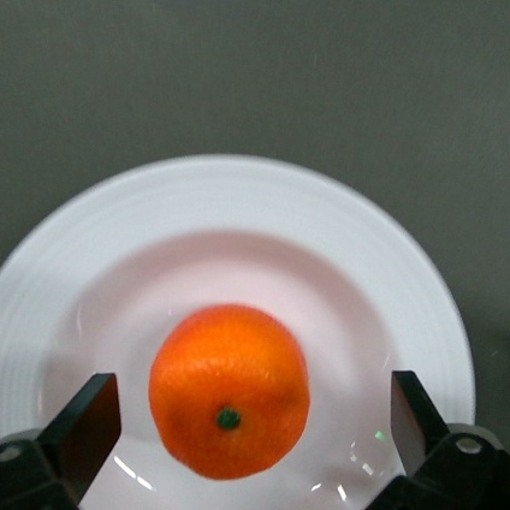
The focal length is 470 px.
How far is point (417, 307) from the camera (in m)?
0.206
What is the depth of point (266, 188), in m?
0.200
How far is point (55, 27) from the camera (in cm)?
21.7
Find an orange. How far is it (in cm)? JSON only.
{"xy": [227, 392], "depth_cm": 17.2}
